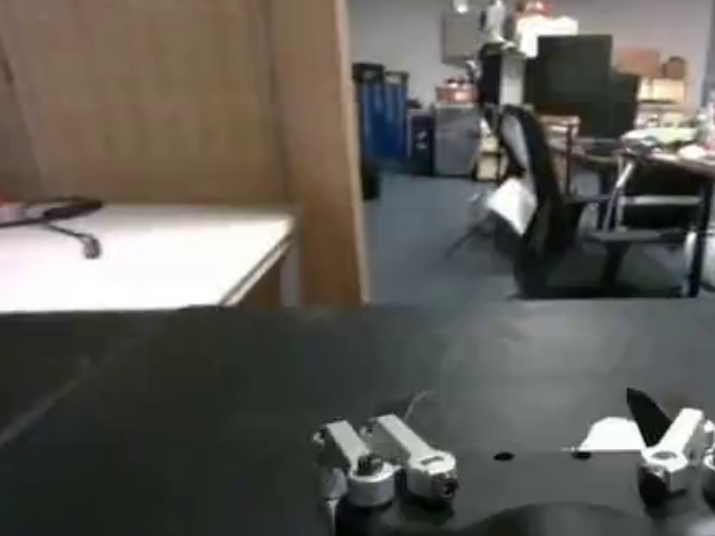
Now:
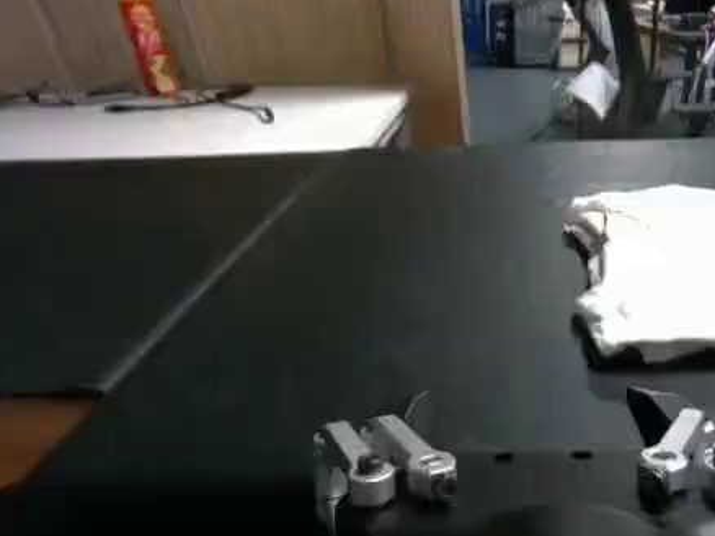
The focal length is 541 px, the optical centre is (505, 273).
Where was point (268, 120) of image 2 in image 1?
[94, 254]
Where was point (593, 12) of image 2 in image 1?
[510, 132]
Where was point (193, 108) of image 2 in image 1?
[5, 231]
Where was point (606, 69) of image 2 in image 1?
[523, 185]
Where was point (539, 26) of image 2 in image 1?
[459, 140]
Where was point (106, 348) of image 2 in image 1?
out of view
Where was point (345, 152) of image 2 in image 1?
[176, 311]
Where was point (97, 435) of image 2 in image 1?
out of view
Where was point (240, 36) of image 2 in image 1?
[99, 142]
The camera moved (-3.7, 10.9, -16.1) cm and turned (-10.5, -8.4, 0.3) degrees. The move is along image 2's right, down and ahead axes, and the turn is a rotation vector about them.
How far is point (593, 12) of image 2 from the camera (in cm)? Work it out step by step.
Match in image 1: (510, 132)
Lens distortion: small
With the camera's turn undone = (510, 132) rotated by (10.5, 8.4, -0.3) degrees = (592, 16)
Parallax in y = 16 - 12 = 4 px, too small to triangulate
Depth ≈ 364.2 cm
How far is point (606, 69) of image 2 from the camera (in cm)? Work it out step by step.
Match in image 1: (523, 185)
Lens distortion: small
With the camera's turn undone = (523, 185) rotated by (10.5, 8.4, -0.3) degrees = (606, 76)
Parallax in y = 76 - 69 = 7 px, too small to triangulate
Depth ≈ 374.5 cm
